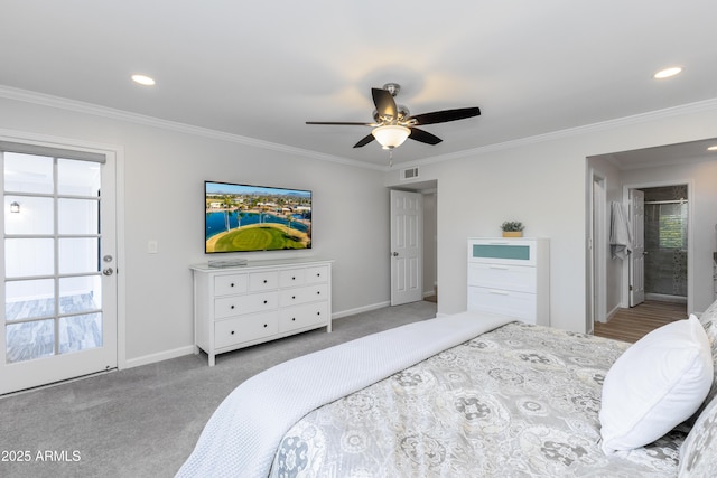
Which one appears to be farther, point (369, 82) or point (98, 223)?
point (98, 223)

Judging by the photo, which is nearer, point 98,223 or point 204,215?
point 98,223

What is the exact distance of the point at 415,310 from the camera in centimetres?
518

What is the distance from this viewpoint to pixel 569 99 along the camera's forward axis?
2732mm

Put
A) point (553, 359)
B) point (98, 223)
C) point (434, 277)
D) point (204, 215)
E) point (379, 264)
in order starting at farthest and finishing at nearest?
point (434, 277) → point (379, 264) → point (204, 215) → point (98, 223) → point (553, 359)

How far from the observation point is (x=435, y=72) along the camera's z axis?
226cm

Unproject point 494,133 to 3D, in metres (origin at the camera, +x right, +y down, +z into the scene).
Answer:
(1.51, -1.17, 3.65)

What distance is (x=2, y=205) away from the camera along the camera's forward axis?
2553 millimetres

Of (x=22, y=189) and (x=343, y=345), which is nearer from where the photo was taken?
(x=343, y=345)

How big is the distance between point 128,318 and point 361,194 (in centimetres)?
331

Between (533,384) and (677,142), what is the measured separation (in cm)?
310

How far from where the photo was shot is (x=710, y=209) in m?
4.54

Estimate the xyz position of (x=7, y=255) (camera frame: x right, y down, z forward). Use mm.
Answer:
(-2762, 132, 2576)

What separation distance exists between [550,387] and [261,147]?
3680 mm

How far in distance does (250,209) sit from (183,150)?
2.94 feet

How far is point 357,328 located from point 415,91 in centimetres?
291

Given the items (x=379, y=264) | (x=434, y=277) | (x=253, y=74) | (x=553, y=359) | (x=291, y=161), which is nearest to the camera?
(x=553, y=359)

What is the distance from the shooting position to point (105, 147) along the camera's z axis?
293cm

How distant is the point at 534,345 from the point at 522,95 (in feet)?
6.51

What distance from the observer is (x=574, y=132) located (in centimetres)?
349

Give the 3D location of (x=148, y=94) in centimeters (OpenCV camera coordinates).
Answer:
(-168, -116, 262)

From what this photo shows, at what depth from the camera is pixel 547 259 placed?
12.0 ft

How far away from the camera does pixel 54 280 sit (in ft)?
9.10
